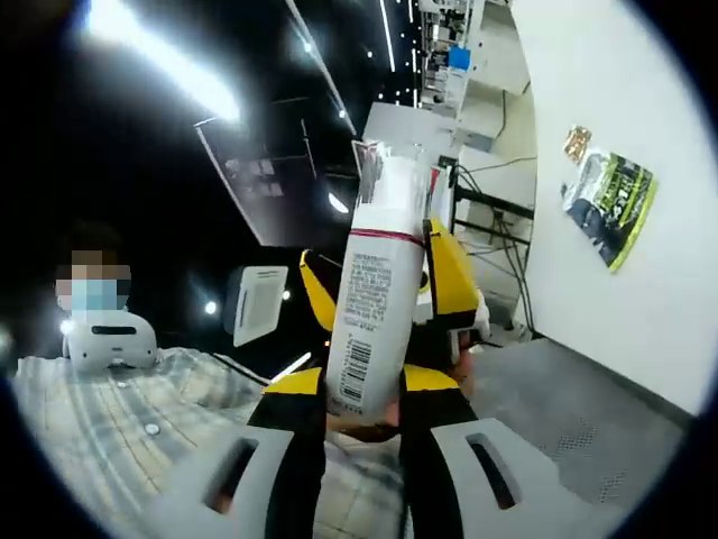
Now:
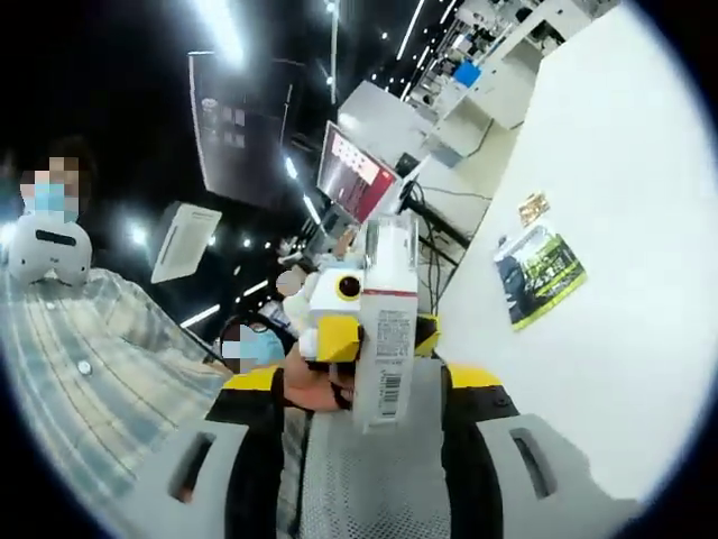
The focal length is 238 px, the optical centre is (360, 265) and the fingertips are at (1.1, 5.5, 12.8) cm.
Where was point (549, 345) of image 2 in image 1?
[652, 272]
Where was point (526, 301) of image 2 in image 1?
[613, 236]
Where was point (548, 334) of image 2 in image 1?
[649, 260]
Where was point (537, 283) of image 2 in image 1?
[616, 212]
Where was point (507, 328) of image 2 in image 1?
[604, 273]
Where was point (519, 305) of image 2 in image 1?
[607, 244]
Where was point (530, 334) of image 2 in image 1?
[629, 269]
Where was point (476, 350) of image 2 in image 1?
[579, 313]
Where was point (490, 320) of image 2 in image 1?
[584, 273]
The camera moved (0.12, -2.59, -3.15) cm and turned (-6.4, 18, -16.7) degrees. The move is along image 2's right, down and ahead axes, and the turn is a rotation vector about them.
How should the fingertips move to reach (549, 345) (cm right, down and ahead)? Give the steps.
Same point in image 1: (652, 272)
Lens distortion: too large to triangulate
Depth by eye ≈ 18.5 cm
Right of the camera ≈ 20.2 cm
Down from the camera ≈ 8.6 cm
Offset = (right, down, depth) − fingertips = (20.2, 8.6, 18.5) − (1.1, 5.5, 12.8) = (19.1, 3.1, 5.7) cm
Is that point where the fingertips would close? no
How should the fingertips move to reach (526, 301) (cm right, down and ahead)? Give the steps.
Same point in image 1: (613, 236)
Lens distortion: too large to triangulate
Depth by eye ≈ 25.0 cm
Right of the camera ≈ 21.4 cm
Down from the camera ≈ 4.6 cm
Offset = (right, down, depth) − fingertips = (21.4, 4.6, 25.0) − (1.1, 5.5, 12.8) = (20.3, -0.9, 12.2) cm
Is that point where the fingertips would close? no
